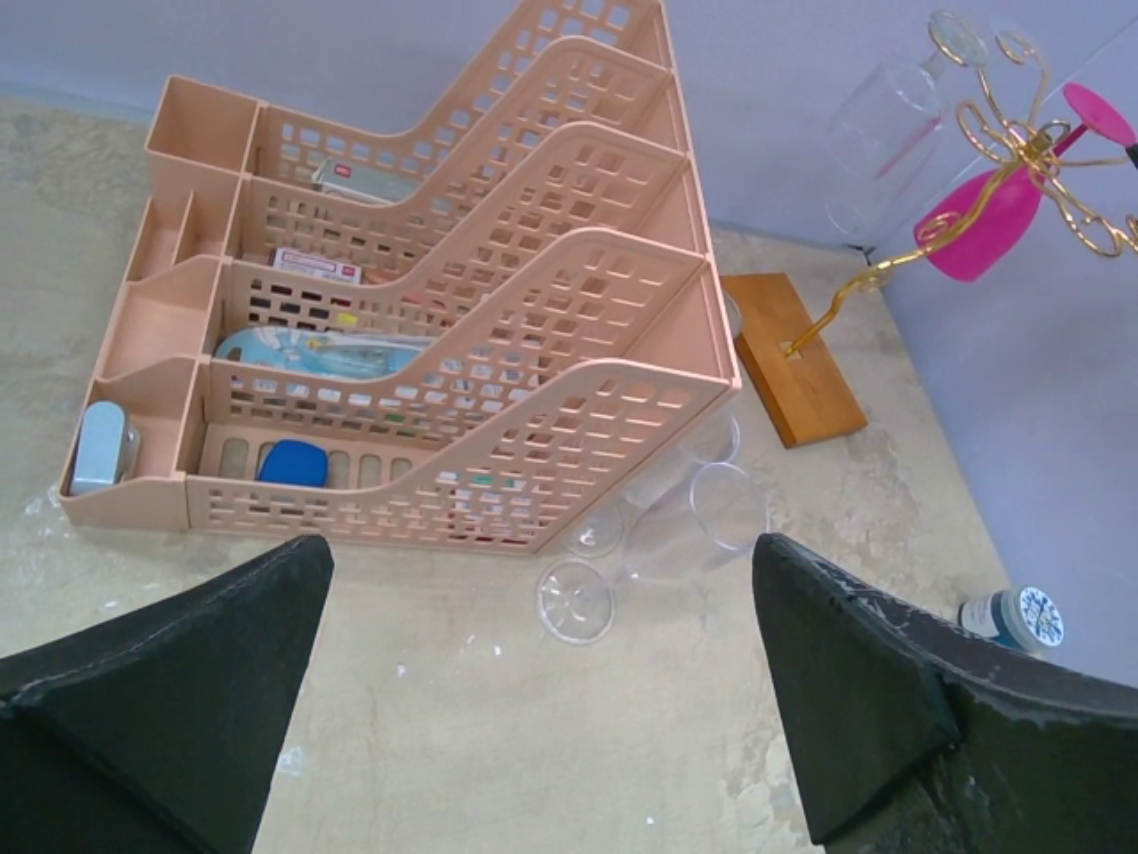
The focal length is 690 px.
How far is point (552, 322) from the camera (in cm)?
41.6
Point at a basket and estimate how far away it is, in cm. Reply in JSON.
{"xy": [562, 289], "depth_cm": 38.9}
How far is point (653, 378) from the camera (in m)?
0.33
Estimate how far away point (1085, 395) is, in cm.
75.7
